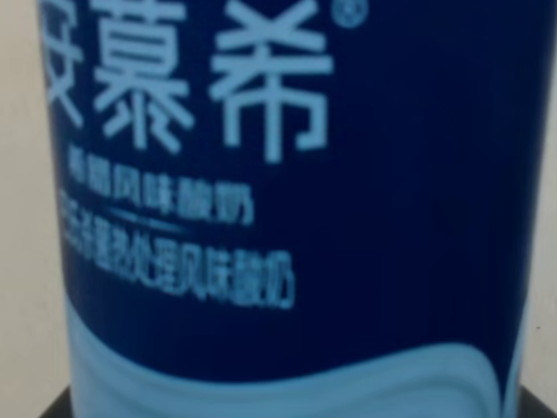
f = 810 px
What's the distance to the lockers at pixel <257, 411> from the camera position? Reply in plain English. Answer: No lockers in view, so I can't say.
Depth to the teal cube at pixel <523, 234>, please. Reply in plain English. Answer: The camera can't see the teal cube from here.
